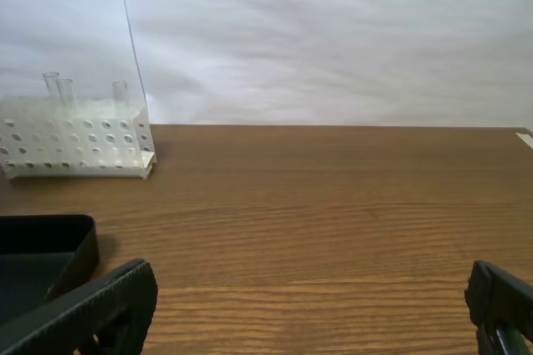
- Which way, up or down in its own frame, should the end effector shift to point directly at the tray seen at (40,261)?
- It's down in the gripper's frame.
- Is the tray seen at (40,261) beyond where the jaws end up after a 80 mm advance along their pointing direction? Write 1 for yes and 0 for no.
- 1
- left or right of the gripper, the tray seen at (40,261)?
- For the tray seen at (40,261), it's left.
